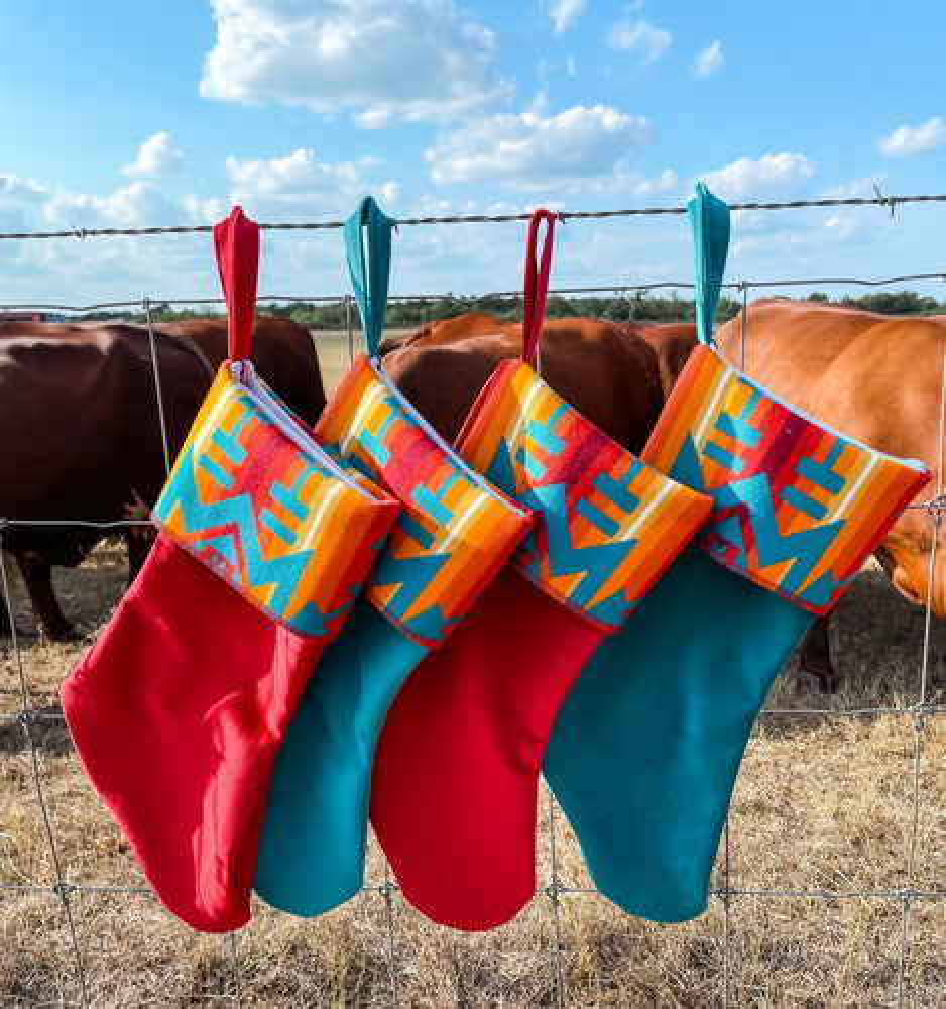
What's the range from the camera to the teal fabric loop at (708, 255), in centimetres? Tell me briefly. The teal fabric loop at (708, 255) sits 97.2cm from the camera.
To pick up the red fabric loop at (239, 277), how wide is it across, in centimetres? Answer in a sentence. The estimated width of the red fabric loop at (239, 277) is 2.6cm.
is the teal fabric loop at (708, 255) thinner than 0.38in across No
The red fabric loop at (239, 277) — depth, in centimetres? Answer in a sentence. Seen from the camera, the red fabric loop at (239, 277) lies at a depth of 98.9cm.
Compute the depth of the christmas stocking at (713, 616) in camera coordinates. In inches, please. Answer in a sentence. From the lens, the christmas stocking at (713, 616) is about 39.3in away.
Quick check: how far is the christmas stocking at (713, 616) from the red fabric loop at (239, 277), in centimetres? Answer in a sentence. The straight-line distance between the christmas stocking at (713, 616) and the red fabric loop at (239, 277) is 41.5cm.
